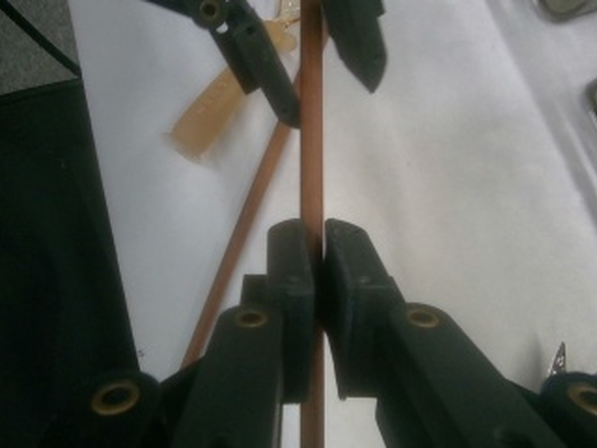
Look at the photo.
What's the distance to the spot at x=381, y=251 from the camera position in cm?
Answer:
18.8
Next, the distance between the spot at x=540, y=111 and the spot at x=232, y=148. In cm, please.
Answer:
15.2
depth of the spot at x=252, y=327
In cm, please.
Answer:
6.6
What's the depth of the spot at x=183, y=211 in this frame in cm?
Answer:
18.7
